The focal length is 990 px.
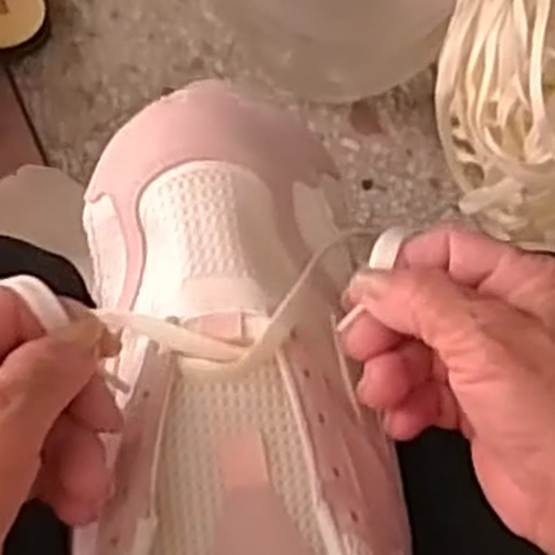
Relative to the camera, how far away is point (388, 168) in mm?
822

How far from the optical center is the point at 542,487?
291mm

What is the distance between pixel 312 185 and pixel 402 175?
0.44m

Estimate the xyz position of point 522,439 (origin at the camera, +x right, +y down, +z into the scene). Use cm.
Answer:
(7.3, 4.8, 29.2)

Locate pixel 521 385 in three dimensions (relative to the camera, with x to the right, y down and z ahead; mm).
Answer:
(72, 32, 293)

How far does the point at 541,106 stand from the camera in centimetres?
59.9

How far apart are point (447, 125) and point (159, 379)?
1.285 ft

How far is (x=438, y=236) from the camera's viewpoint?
0.34 m

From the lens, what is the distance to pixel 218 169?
361 millimetres

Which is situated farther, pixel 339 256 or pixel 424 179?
pixel 424 179

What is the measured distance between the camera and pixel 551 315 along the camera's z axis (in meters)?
0.30

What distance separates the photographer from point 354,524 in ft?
1.06

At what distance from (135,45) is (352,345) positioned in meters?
0.55

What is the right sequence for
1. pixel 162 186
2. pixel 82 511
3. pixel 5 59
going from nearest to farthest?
pixel 82 511 < pixel 162 186 < pixel 5 59

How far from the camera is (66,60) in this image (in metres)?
0.83

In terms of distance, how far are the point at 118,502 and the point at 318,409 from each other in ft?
0.24

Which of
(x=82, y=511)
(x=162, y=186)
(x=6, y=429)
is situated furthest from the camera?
(x=162, y=186)

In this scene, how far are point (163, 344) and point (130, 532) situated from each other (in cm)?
6.6

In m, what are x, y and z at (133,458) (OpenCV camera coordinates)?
(-0.049, 0.062, 0.337)

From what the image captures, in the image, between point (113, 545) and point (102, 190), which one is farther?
point (102, 190)

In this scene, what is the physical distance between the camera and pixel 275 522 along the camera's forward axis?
33.9 cm

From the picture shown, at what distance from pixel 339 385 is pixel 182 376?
5.6 centimetres

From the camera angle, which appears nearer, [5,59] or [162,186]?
[162,186]
